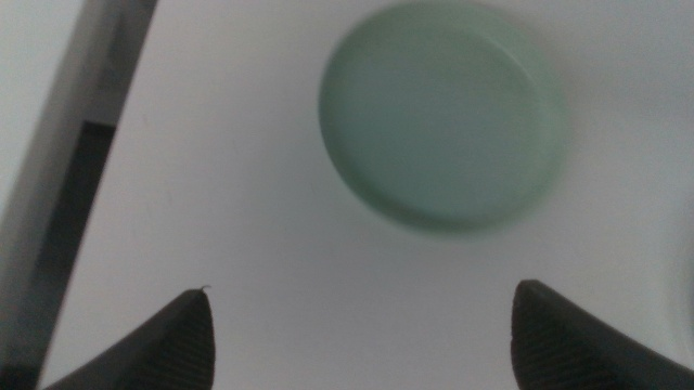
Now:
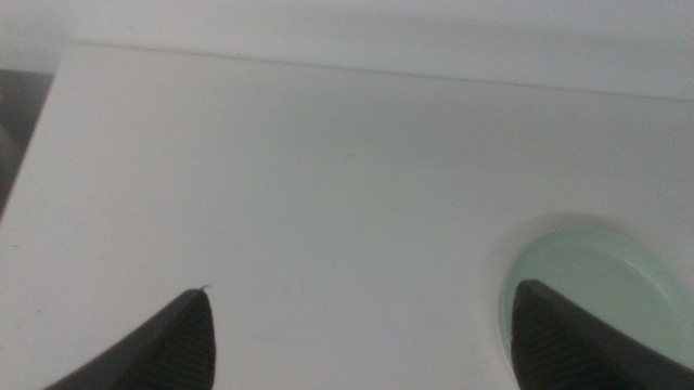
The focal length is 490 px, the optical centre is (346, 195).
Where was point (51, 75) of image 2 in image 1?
out of view
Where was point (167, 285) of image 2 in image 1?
[298, 173]
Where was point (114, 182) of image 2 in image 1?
[248, 47]
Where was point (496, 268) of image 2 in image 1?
[678, 215]
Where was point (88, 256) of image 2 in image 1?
[218, 127]
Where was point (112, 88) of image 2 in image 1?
out of view
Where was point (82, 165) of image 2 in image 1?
[215, 22]
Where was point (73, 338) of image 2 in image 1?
[199, 213]
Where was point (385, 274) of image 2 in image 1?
[542, 201]
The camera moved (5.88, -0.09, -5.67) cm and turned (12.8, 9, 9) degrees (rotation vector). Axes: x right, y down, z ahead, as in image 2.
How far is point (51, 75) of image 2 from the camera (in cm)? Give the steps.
Same point in image 1: out of view, so can't triangulate
Estimated depth ≈ 54.3 cm
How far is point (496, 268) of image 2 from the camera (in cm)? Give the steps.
Same point in image 1: (678, 215)
Lens distortion: small
Corrected for the turn = (678, 215) rotated by (-12.8, -9, -9) degrees = (589, 277)
Parallax in x = 589 − 496 = 93 px
Pixels from centre = 589 − 346 = 243 px
Depth = (focal length × move right − pixels from centre × move ahead) / parallax = (490 × 5.88 − 243 × (-5.67)) / 93 = (2881.2 − (-1377.81)) / 93 = 4259.01 / 93 = 45.8 cm
